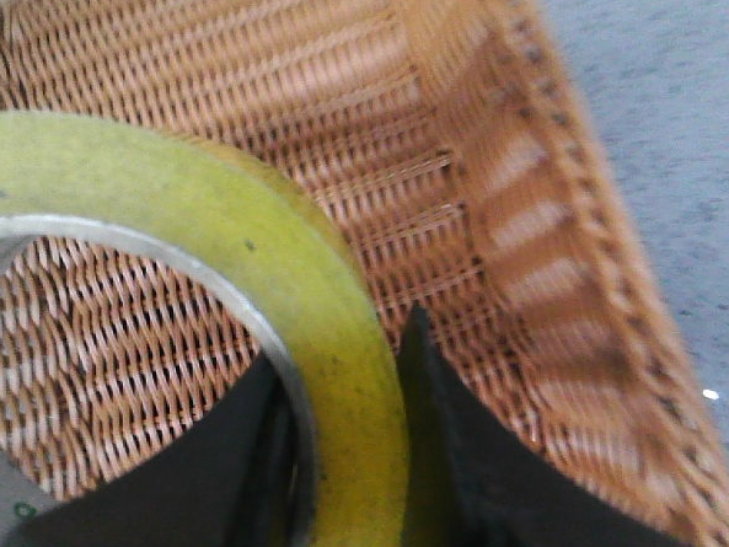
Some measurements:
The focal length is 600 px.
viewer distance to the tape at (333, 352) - 9.9 centimetres
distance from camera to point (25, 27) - 27.8 centimetres
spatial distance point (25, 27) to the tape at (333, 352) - 26.8 centimetres
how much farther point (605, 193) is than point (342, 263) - 8.4 centimetres
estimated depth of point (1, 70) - 26.9 centimetres
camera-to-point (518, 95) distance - 19.0 centimetres
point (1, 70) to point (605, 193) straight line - 26.0 centimetres
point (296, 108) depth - 25.5 centimetres
